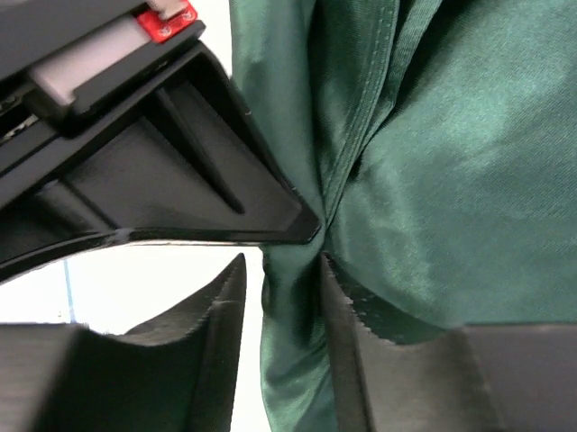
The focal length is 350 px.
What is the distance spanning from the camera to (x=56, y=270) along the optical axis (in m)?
0.289

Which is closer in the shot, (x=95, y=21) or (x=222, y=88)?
(x=95, y=21)

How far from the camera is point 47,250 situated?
8.1 cm

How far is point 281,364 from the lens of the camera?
0.147 metres

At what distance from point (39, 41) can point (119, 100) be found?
0.021 meters

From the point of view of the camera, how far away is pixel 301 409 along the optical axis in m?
0.146

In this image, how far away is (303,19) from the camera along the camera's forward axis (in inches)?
5.42

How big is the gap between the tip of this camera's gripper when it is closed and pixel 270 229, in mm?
24

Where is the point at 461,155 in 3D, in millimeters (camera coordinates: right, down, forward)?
(59, -21, 119)

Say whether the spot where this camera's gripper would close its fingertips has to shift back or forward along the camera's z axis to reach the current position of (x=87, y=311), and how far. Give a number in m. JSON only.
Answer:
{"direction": "forward", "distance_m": 0.121}

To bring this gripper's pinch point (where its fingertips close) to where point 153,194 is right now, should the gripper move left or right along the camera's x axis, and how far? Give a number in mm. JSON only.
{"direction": "left", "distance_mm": 38}

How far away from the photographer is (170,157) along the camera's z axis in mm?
112

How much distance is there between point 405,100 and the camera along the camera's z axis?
12.9 cm

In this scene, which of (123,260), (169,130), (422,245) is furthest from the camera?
(123,260)

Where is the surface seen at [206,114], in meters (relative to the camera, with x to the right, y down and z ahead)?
(-0.028, -0.035, 0.122)

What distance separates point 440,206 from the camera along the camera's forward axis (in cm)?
12.4

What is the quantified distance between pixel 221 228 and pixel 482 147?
0.091 m

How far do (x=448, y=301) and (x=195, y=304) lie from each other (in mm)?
89

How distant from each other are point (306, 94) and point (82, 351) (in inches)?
4.93

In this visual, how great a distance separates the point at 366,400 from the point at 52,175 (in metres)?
0.088

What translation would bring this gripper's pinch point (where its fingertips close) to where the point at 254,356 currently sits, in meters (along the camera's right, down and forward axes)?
(-0.015, 0.052, 0.033)

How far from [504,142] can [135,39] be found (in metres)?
0.113

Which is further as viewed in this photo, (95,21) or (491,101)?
(491,101)

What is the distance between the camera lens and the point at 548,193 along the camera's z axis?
107 mm

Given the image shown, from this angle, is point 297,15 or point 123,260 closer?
point 297,15

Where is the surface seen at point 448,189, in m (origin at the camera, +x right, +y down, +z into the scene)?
(0.056, -0.010, 0.122)

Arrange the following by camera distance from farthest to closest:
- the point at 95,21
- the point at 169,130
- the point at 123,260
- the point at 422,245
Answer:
the point at 123,260 → the point at 422,245 → the point at 169,130 → the point at 95,21
